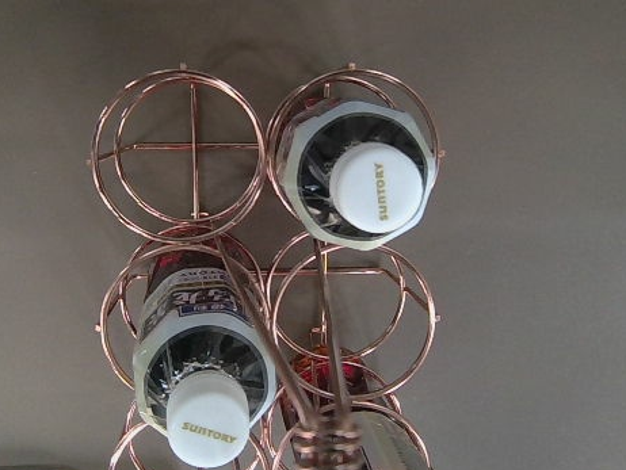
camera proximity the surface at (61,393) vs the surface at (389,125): surface at (389,125)
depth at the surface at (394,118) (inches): 10.1
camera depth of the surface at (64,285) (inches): 16.8
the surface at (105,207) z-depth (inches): 16.5
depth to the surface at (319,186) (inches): 9.7
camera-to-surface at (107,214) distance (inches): 16.6
